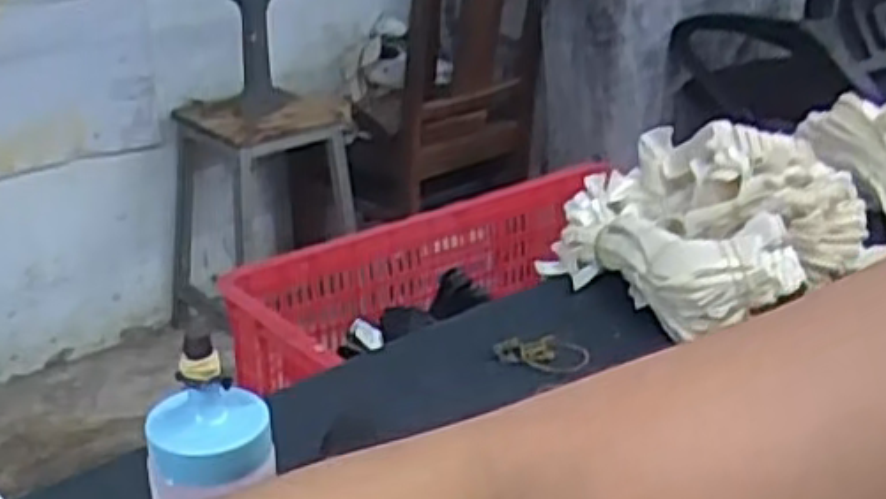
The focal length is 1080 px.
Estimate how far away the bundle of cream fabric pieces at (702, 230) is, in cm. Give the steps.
Endpoints: (536, 265), (860, 263)
Actual size ≈ 25.5 cm
Apparent size = sqrt((860 - 536)^2 + (265 - 263)^2) = 324 px
Distance = focal length * actual size / apparent size = 1080 * 25.5 / 324 = 85.0 cm
